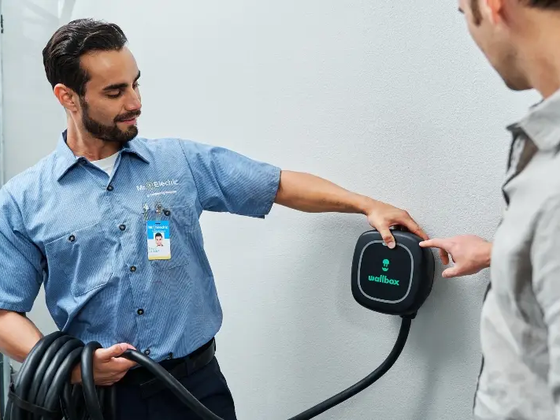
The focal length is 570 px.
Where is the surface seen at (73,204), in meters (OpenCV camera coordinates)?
(-0.45, -0.01, 1.26)

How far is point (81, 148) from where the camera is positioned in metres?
1.35

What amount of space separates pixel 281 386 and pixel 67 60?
915 millimetres

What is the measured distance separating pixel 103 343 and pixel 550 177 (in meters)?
1.03

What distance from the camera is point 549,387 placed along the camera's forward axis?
1.70 feet

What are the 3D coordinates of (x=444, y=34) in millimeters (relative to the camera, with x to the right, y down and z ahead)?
(295, -315, 1029)

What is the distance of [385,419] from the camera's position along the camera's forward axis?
120 centimetres

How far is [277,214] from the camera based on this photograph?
138cm

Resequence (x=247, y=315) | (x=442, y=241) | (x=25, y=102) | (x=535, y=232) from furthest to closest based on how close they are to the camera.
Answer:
(x=25, y=102), (x=247, y=315), (x=442, y=241), (x=535, y=232)

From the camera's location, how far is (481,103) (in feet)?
3.27

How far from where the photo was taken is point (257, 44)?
53.4 inches

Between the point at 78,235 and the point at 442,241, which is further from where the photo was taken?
the point at 78,235

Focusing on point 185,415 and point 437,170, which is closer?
point 437,170

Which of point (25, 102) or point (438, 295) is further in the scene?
point (25, 102)

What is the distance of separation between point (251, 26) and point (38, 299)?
137cm

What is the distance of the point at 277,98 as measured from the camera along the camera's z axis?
1.32 m

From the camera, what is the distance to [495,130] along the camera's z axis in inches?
38.8

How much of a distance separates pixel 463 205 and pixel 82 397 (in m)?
0.84

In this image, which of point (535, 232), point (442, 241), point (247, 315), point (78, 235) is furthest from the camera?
point (247, 315)

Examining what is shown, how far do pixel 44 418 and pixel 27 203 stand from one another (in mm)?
455

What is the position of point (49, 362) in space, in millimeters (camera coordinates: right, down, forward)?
(-449, 296, 1118)

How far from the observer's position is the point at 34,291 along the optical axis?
128 centimetres

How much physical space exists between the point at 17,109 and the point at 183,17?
867mm
